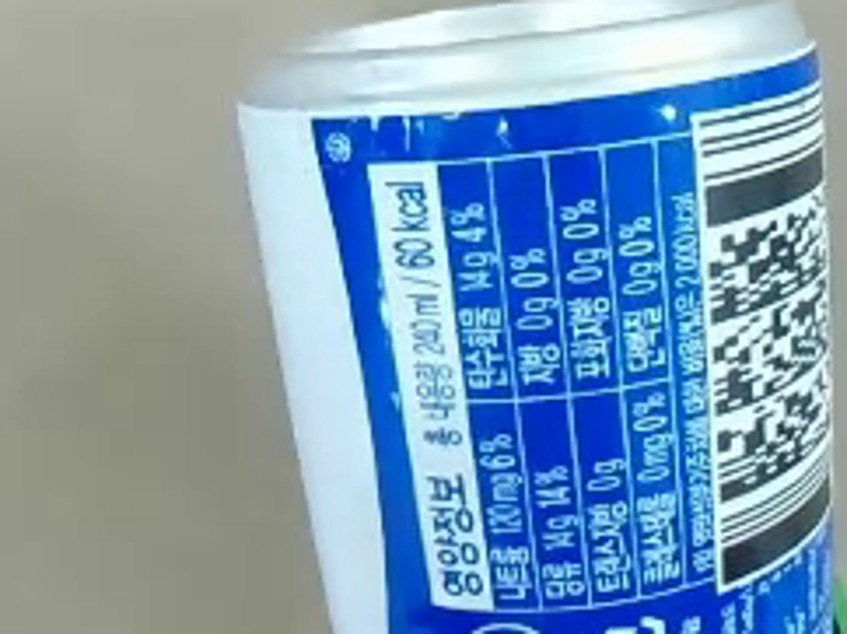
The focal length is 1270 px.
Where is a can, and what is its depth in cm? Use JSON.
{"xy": [544, 215], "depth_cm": 9.7}
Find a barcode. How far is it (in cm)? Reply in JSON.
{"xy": [754, 152], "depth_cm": 10.1}
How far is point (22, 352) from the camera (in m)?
0.191
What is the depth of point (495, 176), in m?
0.096
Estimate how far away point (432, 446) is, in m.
0.104
